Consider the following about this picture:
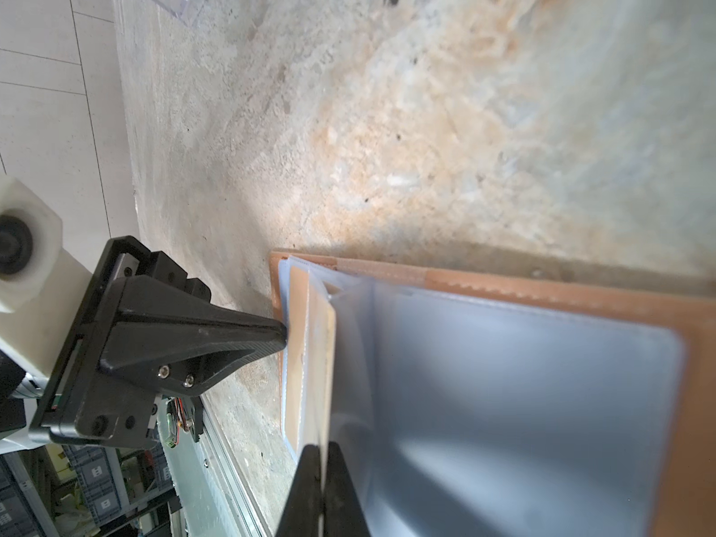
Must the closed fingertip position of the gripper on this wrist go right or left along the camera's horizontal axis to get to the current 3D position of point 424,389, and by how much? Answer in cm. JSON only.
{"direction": "right", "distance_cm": 3.3}

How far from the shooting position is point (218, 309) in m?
0.14

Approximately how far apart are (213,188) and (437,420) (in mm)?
205

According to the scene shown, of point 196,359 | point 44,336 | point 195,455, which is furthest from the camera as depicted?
point 195,455

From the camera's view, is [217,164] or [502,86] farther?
[217,164]

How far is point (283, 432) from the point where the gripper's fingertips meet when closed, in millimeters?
100

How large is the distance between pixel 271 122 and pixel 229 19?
66mm

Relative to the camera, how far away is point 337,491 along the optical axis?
0.07 metres

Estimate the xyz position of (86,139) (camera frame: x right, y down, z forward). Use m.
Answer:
(-0.457, -0.204, 0.460)

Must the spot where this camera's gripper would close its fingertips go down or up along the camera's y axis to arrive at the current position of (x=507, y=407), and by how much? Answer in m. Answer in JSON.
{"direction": "up", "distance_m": 0.026}

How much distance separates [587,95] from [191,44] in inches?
9.45

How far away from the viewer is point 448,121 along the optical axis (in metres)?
0.09

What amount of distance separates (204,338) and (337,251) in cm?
7.2

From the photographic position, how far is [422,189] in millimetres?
94

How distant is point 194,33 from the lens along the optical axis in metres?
0.20

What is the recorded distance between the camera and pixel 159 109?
0.29 meters

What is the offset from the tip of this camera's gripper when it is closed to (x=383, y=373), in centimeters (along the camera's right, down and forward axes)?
(2.2, -2.4, 1.0)

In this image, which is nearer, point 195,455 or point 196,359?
point 196,359

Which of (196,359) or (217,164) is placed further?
(217,164)

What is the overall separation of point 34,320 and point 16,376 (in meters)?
0.06

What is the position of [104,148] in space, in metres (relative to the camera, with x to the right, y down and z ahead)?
(-0.442, -0.196, 0.481)

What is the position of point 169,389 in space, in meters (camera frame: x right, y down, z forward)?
(-0.103, 0.062, 0.147)

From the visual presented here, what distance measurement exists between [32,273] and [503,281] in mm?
146

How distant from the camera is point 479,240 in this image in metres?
0.08

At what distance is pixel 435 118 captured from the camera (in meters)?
0.09

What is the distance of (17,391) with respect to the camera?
13.7 cm

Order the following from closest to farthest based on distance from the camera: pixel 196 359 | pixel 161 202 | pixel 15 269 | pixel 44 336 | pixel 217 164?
pixel 15 269 → pixel 44 336 → pixel 196 359 → pixel 217 164 → pixel 161 202
